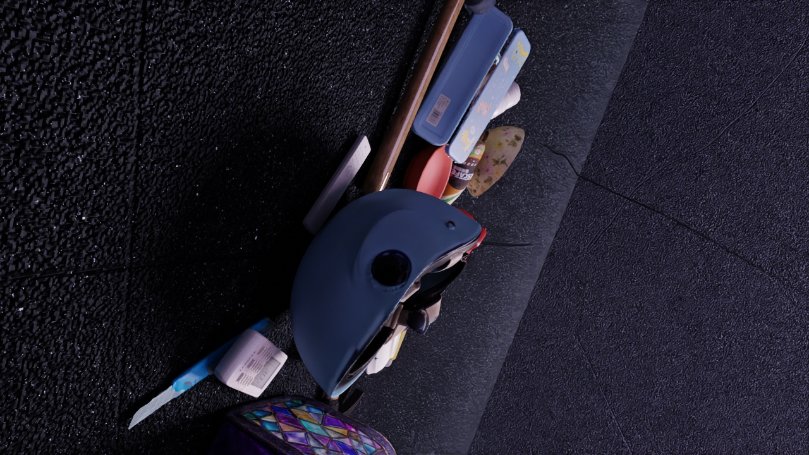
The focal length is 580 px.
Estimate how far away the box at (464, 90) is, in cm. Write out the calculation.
Opposite edges: (508, 16), (432, 145)
Physical size ≈ 21.3 cm
Size in pixels = √((508 − 432)² + (145 − 16)²) = 150 px
Depth = focal length × physical size ÷ size in pixels = 580 × 21.3 ÷ 150 = 82.4 cm
